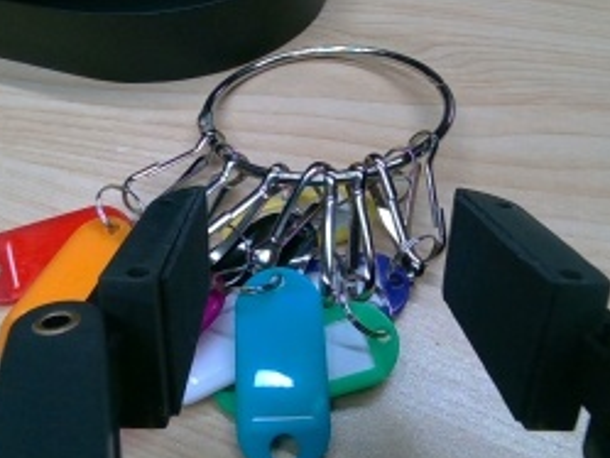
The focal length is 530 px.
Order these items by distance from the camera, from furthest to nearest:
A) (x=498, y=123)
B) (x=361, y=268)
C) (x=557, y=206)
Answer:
(x=498, y=123), (x=557, y=206), (x=361, y=268)

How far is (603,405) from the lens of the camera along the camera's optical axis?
7.0 centimetres

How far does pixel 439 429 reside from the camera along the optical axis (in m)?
0.13

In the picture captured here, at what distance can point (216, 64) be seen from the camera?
0.677 ft

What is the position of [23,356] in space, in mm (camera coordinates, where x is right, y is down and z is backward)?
(-32, 15, -60)

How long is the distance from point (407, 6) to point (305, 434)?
0.19m

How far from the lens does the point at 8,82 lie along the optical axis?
20.8 cm

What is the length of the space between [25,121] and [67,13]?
0.140 feet

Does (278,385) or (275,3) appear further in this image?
(275,3)

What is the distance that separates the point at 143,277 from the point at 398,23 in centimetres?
19.7

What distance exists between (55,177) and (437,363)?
134 millimetres

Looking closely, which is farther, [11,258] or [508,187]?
[508,187]

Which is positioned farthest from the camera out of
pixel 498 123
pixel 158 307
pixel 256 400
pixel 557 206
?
pixel 498 123

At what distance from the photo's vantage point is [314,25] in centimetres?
22.9

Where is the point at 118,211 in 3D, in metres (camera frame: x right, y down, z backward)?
(-0.056, -0.005, -0.158)

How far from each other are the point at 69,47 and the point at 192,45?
48mm

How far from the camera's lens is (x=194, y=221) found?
0.292 ft

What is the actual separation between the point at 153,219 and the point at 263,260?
0.06 meters

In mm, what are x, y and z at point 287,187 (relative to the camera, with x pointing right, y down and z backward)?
(-5, -12, -152)

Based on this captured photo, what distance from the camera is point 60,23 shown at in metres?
0.19

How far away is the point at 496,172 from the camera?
0.581ft

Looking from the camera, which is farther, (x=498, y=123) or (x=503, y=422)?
(x=498, y=123)

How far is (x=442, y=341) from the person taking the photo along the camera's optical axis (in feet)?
0.46
